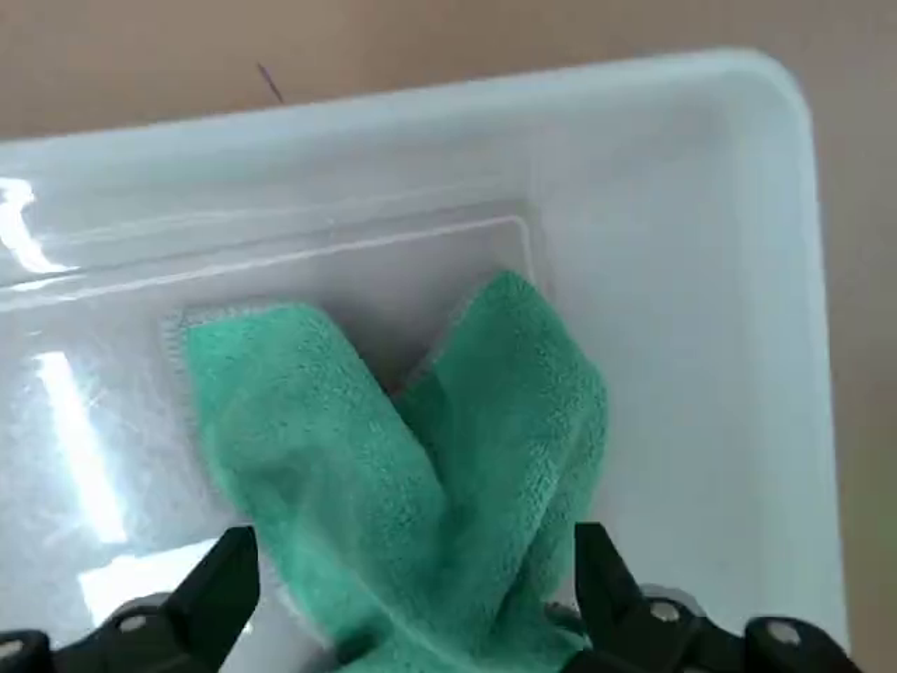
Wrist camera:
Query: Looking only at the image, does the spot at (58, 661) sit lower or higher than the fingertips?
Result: lower
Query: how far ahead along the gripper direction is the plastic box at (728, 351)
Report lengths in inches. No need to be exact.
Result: 3
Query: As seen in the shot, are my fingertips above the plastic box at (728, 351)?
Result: no
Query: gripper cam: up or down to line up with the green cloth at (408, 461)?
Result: up
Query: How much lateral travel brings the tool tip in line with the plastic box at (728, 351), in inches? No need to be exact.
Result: right 5
